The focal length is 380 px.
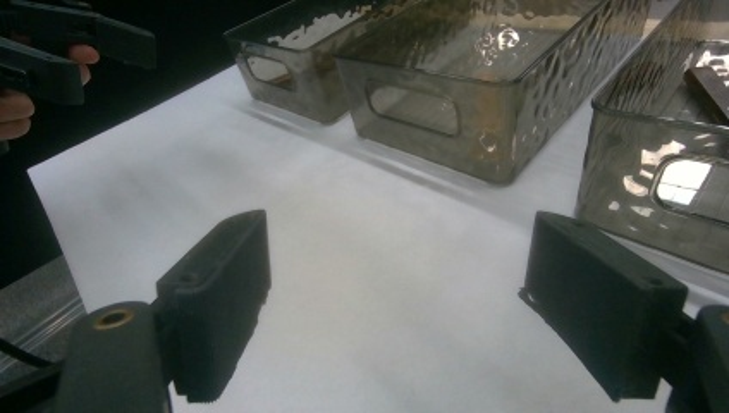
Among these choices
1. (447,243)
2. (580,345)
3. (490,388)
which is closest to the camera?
(580,345)

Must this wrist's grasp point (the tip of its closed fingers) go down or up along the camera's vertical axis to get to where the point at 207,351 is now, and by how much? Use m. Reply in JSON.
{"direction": "down", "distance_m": 0.019}

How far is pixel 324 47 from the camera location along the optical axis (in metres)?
0.324

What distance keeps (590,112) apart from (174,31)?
1.098 meters

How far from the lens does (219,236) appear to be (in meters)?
0.081

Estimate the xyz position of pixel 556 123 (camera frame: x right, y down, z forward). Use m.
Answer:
(0.140, -0.061, 0.270)

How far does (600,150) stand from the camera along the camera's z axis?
182 mm

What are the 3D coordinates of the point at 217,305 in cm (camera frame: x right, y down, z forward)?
(-2.7, 1.8, 6.8)

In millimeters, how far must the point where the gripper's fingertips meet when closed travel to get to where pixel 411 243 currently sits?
128

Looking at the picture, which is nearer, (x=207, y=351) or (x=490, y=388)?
(x=207, y=351)

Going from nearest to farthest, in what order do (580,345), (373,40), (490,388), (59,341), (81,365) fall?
1. (81,365)
2. (580,345)
3. (490,388)
4. (373,40)
5. (59,341)

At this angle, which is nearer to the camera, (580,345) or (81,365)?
(81,365)

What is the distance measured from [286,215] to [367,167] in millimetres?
76

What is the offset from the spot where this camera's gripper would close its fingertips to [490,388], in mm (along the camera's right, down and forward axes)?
(48, 75, 54)

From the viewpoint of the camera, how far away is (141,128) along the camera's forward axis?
0.463 metres

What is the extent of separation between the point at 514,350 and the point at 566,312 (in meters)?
0.108

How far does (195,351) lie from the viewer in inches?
2.60

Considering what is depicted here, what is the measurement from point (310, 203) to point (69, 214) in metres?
0.250

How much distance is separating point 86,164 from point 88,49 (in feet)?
0.701

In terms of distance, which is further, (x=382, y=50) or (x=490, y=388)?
(x=382, y=50)

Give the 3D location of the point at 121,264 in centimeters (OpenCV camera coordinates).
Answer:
(-18.7, 4.4, 28.5)

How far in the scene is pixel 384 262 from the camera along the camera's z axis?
231mm

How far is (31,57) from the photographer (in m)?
0.190

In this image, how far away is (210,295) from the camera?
0.215 feet

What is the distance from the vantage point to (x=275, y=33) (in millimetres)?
448

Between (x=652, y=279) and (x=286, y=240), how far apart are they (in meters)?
0.226

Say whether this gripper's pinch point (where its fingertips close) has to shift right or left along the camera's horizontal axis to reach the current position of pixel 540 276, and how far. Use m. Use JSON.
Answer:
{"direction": "right", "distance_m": 0.034}
